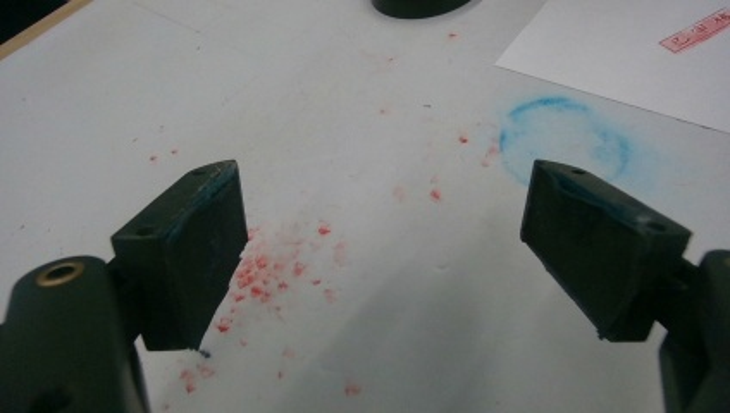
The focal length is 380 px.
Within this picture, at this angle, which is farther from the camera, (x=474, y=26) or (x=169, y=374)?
(x=474, y=26)

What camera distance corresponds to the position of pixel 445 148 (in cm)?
15.6

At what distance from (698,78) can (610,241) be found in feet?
0.41

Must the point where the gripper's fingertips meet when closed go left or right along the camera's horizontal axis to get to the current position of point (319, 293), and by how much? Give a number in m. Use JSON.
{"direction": "left", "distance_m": 0.021}

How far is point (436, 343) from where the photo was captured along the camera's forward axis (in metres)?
0.12

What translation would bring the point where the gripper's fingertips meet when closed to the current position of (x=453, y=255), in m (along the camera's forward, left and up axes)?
(0.023, -0.026, -0.022)

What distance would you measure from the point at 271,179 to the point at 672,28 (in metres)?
0.19

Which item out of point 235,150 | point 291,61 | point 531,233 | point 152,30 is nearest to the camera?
point 531,233

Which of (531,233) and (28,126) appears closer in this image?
(531,233)

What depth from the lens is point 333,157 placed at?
167 millimetres

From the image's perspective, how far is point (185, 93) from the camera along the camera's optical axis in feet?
0.72

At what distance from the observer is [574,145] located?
14.4 centimetres

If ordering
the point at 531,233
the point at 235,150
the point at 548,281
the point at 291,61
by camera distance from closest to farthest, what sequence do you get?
the point at 531,233 < the point at 548,281 < the point at 235,150 < the point at 291,61

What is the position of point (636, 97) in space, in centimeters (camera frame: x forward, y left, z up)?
(14.9, -10.9, 4.4)

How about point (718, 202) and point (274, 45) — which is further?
point (274, 45)

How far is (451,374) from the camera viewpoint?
4.38 inches

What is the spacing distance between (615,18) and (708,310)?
169 millimetres

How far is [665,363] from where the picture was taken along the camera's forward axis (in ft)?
0.22

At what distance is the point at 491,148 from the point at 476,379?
8.7 cm

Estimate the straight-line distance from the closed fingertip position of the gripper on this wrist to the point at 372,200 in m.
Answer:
0.04

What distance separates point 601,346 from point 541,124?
87 millimetres

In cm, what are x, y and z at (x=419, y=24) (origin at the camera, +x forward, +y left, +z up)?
(20.5, -3.0, 10.0)

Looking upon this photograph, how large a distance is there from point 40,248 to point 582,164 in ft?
0.79

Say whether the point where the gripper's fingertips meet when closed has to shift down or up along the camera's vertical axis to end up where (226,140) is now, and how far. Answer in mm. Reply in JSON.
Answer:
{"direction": "up", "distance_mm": 29}

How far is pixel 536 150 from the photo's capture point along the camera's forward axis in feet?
0.48

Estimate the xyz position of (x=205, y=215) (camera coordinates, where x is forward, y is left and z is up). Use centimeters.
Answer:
(8.1, 3.4, -0.2)

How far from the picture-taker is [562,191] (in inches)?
3.36
